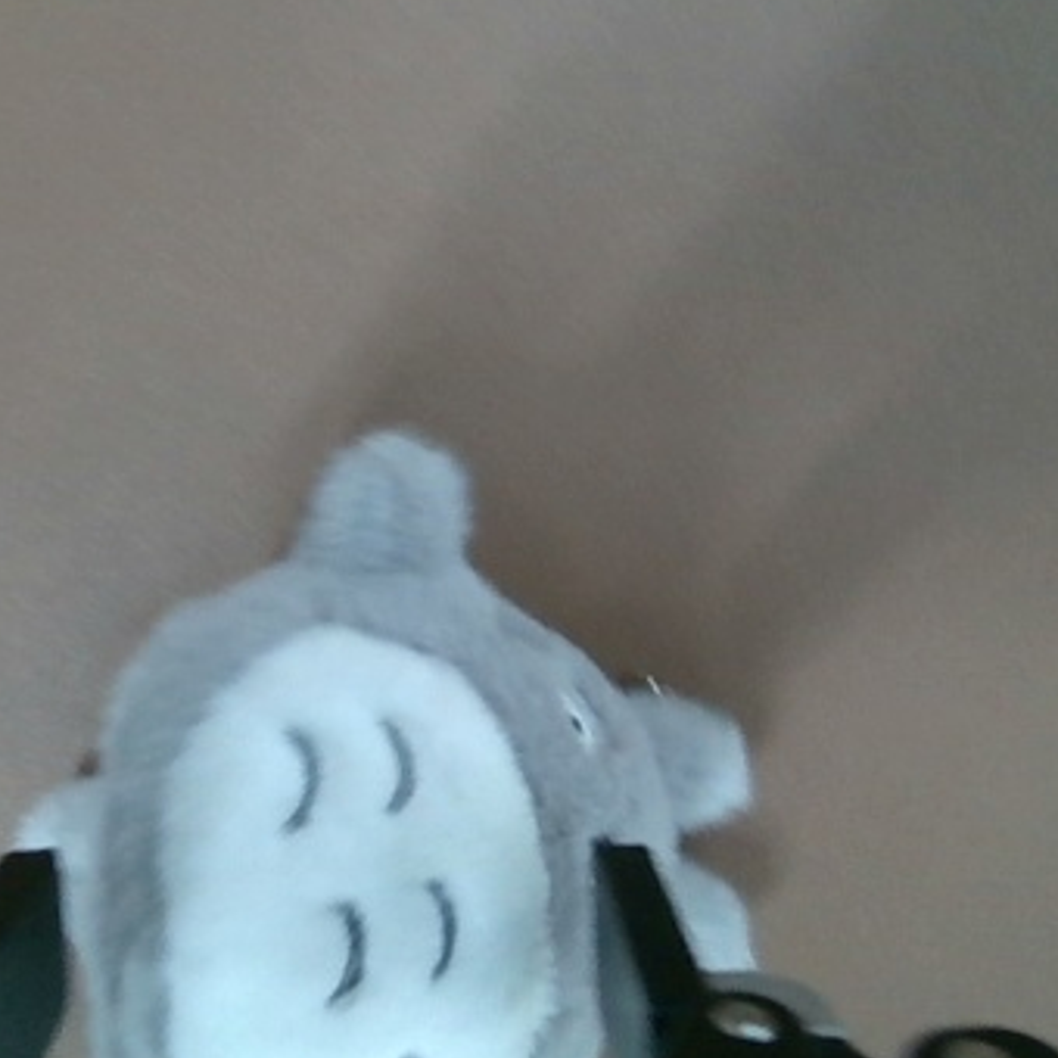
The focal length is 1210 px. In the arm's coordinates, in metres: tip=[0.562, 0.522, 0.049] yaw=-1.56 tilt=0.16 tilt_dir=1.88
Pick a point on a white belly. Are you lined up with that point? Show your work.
White belly: at (365, 885)
Going straight down, the gripper lands at: (326, 891)
Error right in the image ~ 0.008 m
Error up in the image ~ 0.009 m
Image right, in the arm's axes = (cos(yaw), sin(yaw)) = (cos(-1.56), sin(-1.56)) = (0.011, -1.000)
Image up, in the arm's axes = (-sin(yaw), cos(yaw)) = (1.000, 0.011)
Move = error right * image right + error up * image up = 0.008 * (0.011, -1.000) + 0.009 * (1.000, 0.011) = (0.009, -0.008) m
Target = tip + move = (0.562, 0.522) + (0.009, -0.008) = (0.571, 0.514) m
Distance to move = sqrt(0.009**2 + (-0.008)**2) = 0.012 m
Lined up (within 0.02 m)? 0.012 < 0.02, so yes
